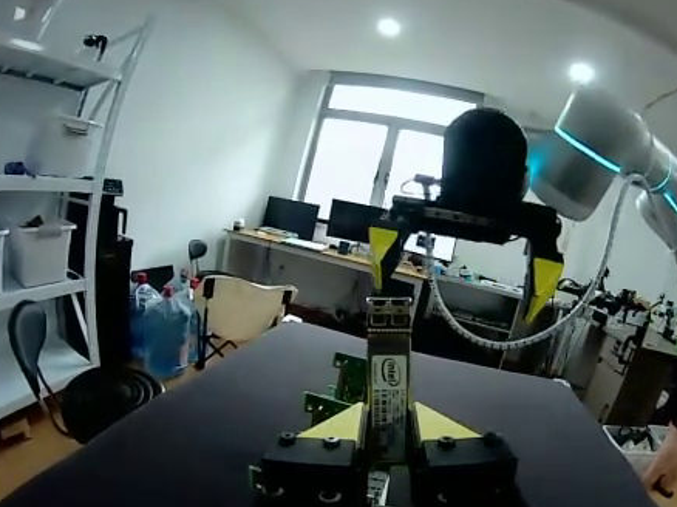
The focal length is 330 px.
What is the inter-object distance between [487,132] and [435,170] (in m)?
3.020

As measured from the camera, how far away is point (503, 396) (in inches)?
20.03

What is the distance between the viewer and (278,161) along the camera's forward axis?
11.345 feet

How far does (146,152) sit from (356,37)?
189.1cm

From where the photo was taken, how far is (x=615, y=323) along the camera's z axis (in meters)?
1.471

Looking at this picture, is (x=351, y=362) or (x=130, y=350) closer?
(x=351, y=362)

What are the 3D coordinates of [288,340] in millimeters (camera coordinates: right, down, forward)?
(-104, 173, 634)

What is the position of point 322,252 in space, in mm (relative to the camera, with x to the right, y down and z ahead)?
(-130, -7, 2590)

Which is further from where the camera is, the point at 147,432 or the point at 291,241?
the point at 291,241

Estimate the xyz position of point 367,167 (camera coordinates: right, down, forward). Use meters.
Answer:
(0.278, -0.889, 3.277)

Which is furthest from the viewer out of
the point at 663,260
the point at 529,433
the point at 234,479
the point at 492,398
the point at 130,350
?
the point at 663,260

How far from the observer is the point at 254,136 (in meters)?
2.943

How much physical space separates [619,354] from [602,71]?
6.542ft

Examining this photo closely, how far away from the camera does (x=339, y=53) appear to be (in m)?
2.716

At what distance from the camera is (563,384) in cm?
57.2

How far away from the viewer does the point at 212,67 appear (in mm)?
2154

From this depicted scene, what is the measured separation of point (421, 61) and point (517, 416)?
2.909 metres

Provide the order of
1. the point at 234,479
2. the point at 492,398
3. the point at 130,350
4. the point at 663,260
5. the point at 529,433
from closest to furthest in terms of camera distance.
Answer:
the point at 234,479
the point at 529,433
the point at 492,398
the point at 130,350
the point at 663,260

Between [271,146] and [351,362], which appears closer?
[351,362]

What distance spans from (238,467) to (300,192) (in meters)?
3.371

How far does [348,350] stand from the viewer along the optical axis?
64.7 cm

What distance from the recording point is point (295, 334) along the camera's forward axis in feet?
2.222

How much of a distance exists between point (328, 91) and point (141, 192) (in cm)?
232.4
